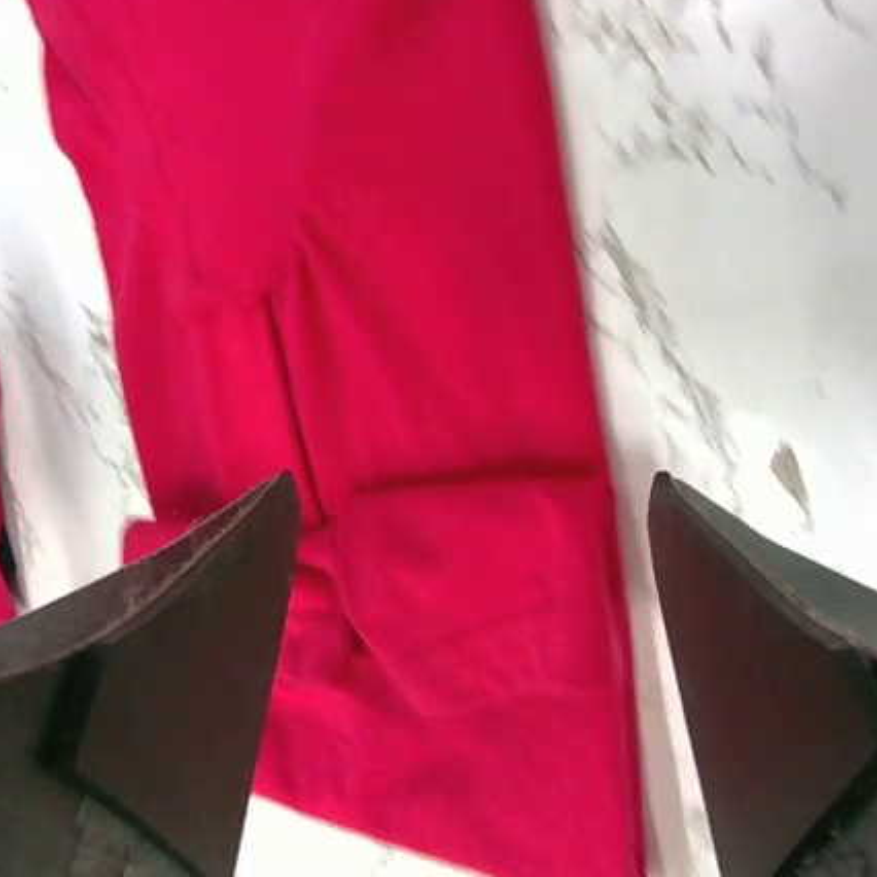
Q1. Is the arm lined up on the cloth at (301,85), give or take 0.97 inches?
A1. no

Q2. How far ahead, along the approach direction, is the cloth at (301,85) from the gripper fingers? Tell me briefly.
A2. About 5.6 inches along the axis.

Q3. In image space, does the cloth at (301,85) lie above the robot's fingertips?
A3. Yes.

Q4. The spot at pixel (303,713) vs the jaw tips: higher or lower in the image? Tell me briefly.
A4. In the image, the spot at pixel (303,713) appears lower than the jaw tips.

